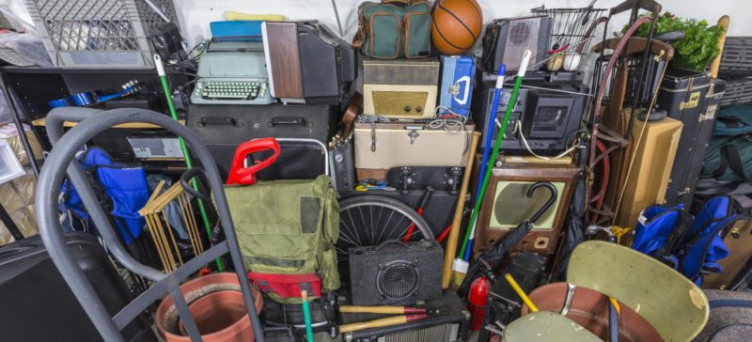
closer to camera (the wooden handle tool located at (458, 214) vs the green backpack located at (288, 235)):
The green backpack.
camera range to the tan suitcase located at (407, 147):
172 cm.
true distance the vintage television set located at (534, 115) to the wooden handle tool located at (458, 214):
52 cm.
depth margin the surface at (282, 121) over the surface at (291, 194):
24 cm.
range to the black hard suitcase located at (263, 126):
174 cm.
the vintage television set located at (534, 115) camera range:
165 cm.
